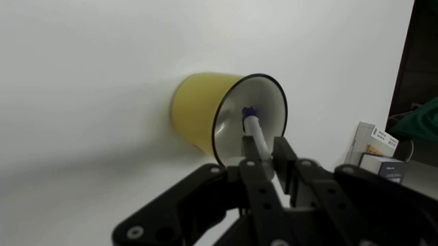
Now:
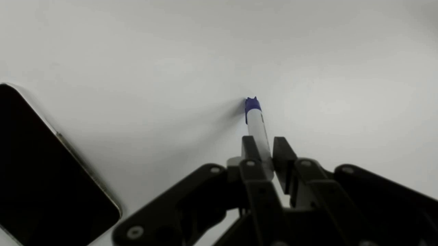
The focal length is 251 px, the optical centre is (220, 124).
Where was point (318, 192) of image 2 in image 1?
on the gripper
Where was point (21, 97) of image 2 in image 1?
out of view
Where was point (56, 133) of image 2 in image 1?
out of view
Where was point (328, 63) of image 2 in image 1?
out of view
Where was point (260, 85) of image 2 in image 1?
out of view
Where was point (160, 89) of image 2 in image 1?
out of view
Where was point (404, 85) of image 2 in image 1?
out of view
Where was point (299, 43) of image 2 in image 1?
out of view
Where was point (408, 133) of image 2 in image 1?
out of view
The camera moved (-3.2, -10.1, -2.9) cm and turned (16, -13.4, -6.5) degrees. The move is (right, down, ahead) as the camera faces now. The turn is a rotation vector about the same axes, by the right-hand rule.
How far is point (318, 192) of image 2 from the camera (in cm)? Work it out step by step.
Same point in image 1: it moves with the camera, so can't triangulate
Depth ≈ 9.7 cm
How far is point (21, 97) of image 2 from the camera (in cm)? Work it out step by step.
Same point in image 1: out of view, so can't triangulate
Depth ≈ 19.6 cm
